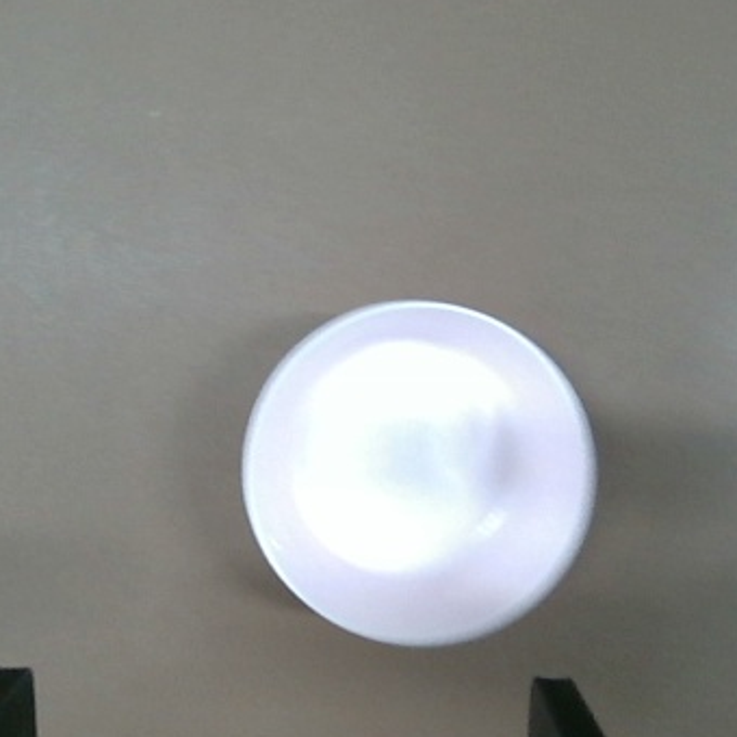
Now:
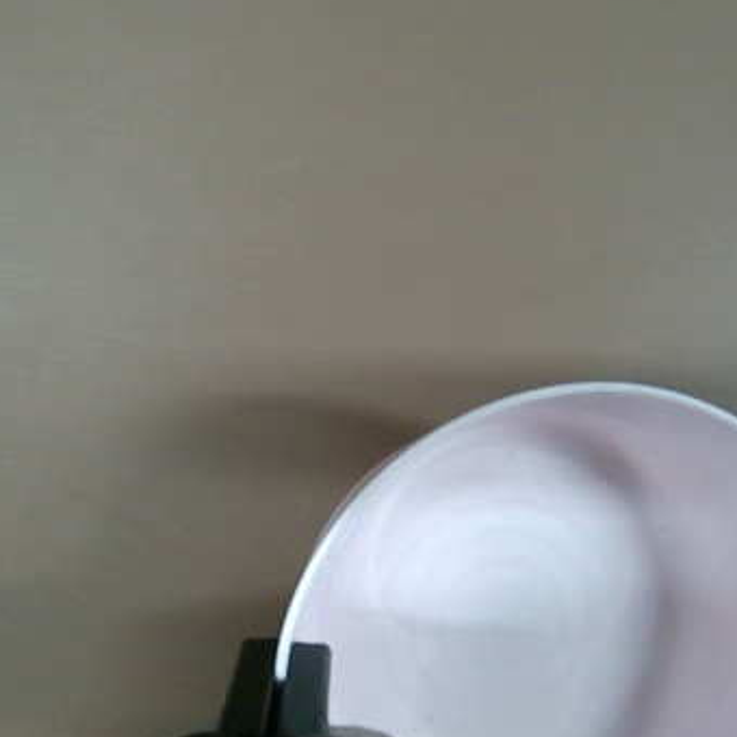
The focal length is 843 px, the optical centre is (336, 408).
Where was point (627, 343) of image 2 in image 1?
[721, 298]
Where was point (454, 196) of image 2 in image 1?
[603, 191]
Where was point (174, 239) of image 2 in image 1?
[411, 214]
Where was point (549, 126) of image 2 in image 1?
[673, 145]
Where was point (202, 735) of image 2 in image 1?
on the gripper
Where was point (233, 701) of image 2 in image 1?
on the gripper
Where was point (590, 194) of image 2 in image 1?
[699, 192]
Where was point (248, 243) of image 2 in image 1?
[461, 219]
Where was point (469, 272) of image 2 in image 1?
[611, 244]
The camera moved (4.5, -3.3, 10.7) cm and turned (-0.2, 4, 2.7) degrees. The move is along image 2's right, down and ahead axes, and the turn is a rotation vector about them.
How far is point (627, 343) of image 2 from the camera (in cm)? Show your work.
Match in image 1: (721, 298)
Lens distortion: small
With the camera's turn undone = (721, 298) rotated by (0.2, -4, -2.7) degrees = (647, 282)
Shift in y = 282 - 343 = -61 px
Pixels from centre = 282 - 408 = -126 px
Depth = (focal length · move down - pixels from centre · move ahead) / shift = (843 · (-3.3) - (-126) · 10.7) / (-61) = (-2781.9 - (-1348.2)) / (-61) = -1433.7 / (-61) = 23.5 cm
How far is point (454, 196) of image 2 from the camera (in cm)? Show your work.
Match in image 1: (603, 191)
Lens distortion: small
With the camera's turn undone = (603, 191) rotated by (0.2, -4, -2.7) degrees = (529, 181)
Shift in x = 529 - 454 = 75 px
Pixels from centre = 529 - 336 = 193 px
Depth = (focal length · move right - pixels from centre · move ahead) / shift = (843 · 4.5 - 193 · 10.7) / 75 = (3793.5 - 2065.1) / 75 = 1728.4 / 75 = 23.0 cm
